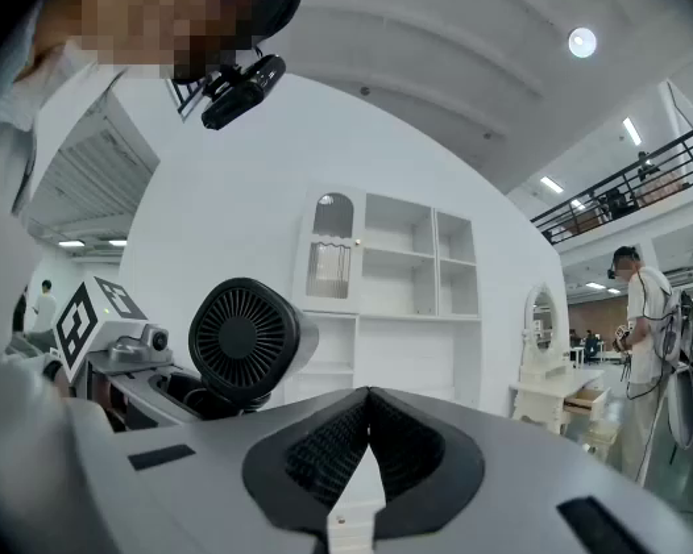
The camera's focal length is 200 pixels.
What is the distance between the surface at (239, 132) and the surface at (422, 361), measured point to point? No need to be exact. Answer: 1.98 meters
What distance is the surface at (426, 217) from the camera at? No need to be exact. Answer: 1.11 meters
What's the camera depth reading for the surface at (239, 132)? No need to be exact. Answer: 1.20 meters
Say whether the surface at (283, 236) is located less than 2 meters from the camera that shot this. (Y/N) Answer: Y
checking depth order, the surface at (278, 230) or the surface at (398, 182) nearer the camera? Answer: The surface at (278, 230)
